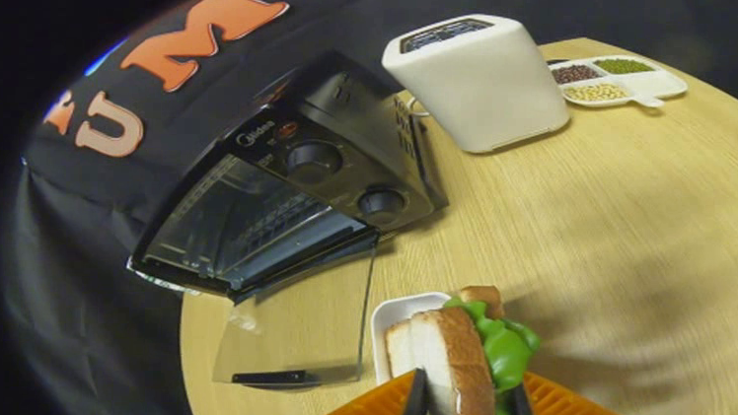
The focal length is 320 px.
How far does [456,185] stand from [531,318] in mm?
165

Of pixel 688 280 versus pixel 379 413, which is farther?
pixel 688 280

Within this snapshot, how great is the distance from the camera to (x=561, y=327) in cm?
16.6

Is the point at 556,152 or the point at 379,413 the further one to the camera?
the point at 556,152

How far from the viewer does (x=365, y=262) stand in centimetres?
32.8

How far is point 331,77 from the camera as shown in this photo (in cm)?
25.8

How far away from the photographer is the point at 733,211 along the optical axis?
0.121m

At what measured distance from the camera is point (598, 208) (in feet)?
0.654

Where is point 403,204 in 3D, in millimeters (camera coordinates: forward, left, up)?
(267, -28, 3)

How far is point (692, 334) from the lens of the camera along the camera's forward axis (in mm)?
104

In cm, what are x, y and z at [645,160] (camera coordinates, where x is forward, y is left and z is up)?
(19.6, -22.1, 6.0)

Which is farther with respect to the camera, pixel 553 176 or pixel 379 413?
pixel 553 176

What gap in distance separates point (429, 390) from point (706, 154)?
302 mm

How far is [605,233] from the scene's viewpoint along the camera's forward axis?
184mm

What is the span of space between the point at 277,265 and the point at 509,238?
281mm

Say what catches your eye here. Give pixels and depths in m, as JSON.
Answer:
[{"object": "wooden table", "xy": [668, 222], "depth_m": 0.156}]

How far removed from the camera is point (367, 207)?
259 millimetres

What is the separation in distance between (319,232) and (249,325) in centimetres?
22.5
